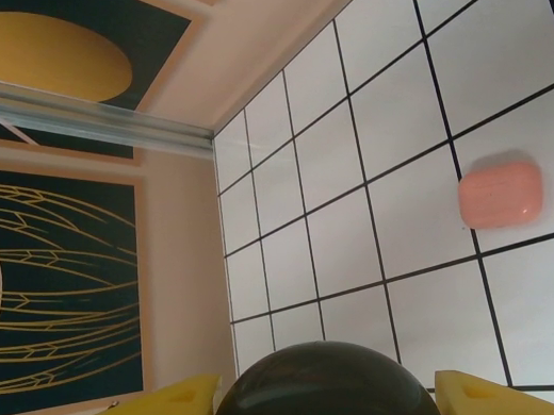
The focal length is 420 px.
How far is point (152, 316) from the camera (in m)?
0.620
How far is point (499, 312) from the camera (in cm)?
31.4
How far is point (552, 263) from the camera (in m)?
0.286
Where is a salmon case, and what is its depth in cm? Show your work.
Position in the image: (500, 192)
Endpoints: (459, 200), (541, 190)
Size in the image = √((541 − 459)² + (200 − 190)²) = 83 px
True size ≈ 5.6 cm
Distance from the camera = focal length × true size ÷ size in the image = 420 × 5.6 ÷ 83 = 28.3 cm
